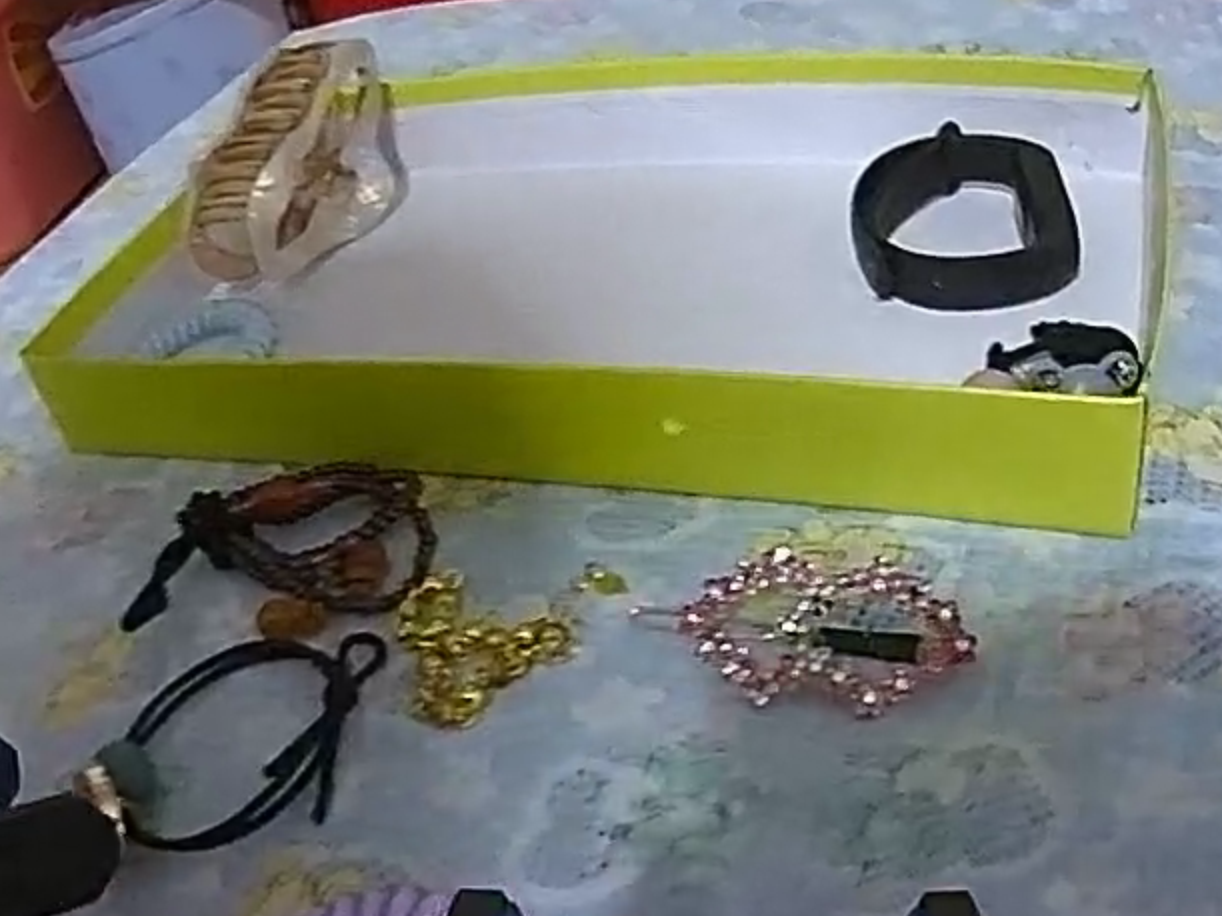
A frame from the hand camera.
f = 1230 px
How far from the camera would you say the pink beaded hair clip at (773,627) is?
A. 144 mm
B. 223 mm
B.
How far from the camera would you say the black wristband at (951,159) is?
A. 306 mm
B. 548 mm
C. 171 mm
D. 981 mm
A.
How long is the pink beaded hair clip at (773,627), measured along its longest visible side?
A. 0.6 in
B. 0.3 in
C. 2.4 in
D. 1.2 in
C.
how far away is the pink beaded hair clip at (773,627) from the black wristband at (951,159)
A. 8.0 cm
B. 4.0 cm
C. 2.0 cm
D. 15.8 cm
D.
